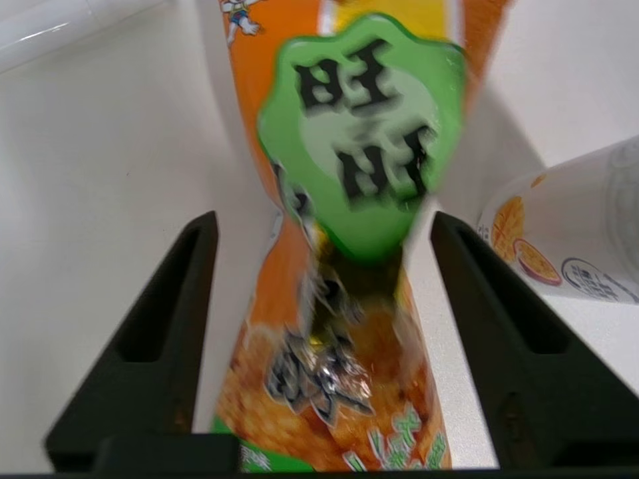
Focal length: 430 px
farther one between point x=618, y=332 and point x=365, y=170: Point x=618, y=332.
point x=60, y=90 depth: 19 cm.
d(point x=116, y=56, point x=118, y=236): 8 cm.
